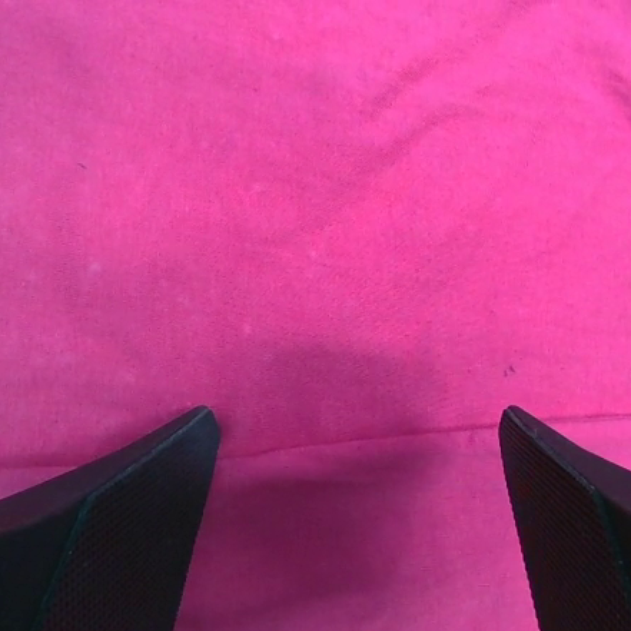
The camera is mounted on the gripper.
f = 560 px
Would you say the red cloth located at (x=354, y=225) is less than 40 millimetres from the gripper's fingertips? No
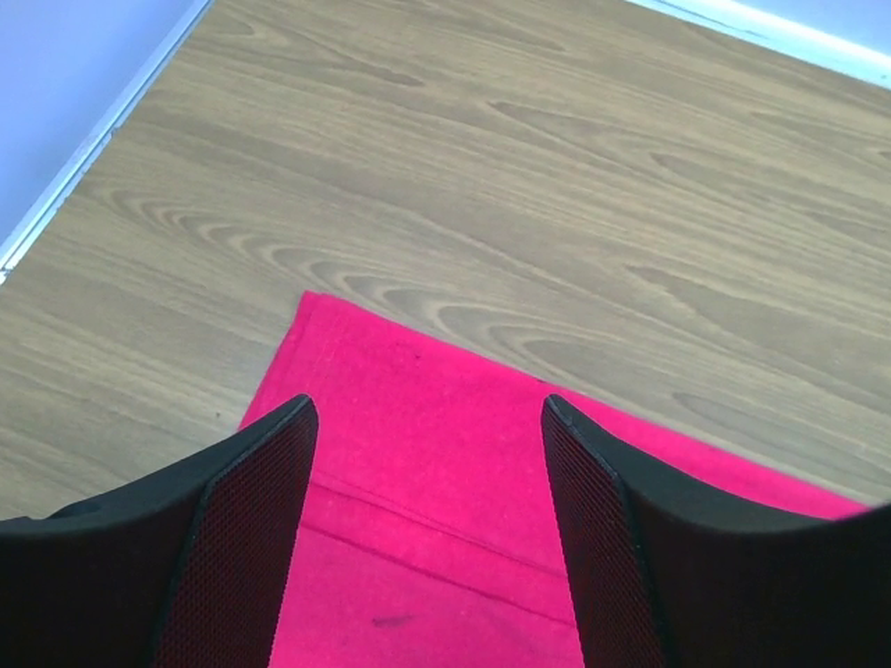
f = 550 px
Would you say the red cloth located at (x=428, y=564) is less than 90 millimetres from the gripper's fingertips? No
